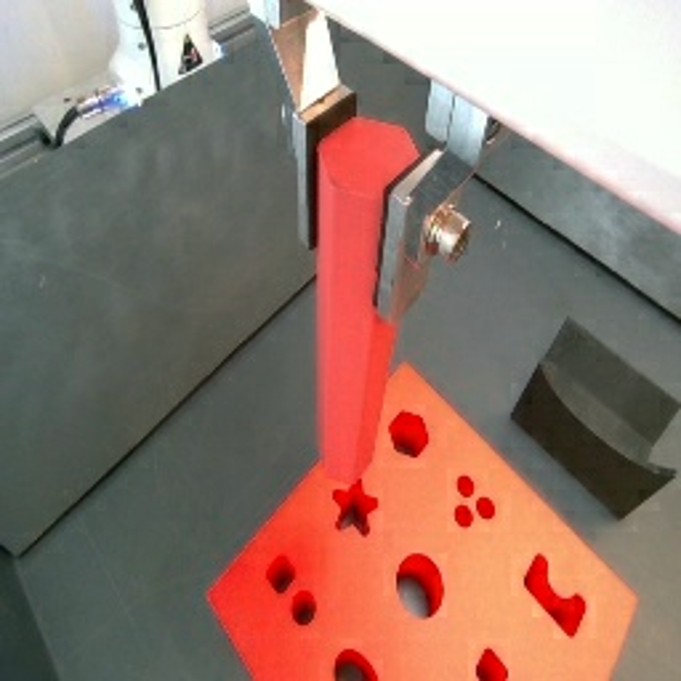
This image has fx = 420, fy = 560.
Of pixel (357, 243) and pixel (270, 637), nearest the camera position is pixel (357, 243).
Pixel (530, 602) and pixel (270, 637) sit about 7.6 inches from each other.
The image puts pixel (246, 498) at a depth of 15.4 inches.
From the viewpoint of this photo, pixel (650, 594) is 14.1 inches away.
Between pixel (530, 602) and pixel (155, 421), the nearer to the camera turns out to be pixel (530, 602).
